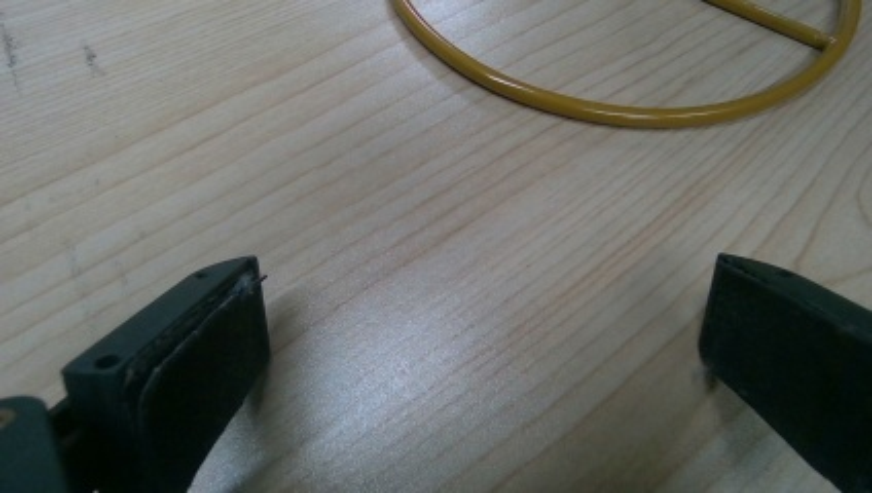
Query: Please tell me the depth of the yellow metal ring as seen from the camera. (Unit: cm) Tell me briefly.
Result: Somewhere near 13.3 cm.
